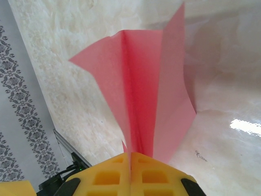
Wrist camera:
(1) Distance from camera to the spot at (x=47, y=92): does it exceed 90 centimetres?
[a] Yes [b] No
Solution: [b] No
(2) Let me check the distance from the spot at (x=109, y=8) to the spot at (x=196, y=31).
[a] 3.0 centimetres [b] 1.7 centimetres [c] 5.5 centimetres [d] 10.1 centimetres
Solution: [d] 10.1 centimetres
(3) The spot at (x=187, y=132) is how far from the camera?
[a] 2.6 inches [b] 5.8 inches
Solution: [b] 5.8 inches
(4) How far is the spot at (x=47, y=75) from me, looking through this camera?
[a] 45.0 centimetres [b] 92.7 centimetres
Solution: [a] 45.0 centimetres
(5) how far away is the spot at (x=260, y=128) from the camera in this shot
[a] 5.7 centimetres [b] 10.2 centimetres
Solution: [b] 10.2 centimetres
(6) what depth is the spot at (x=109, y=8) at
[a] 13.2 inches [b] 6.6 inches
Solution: [b] 6.6 inches
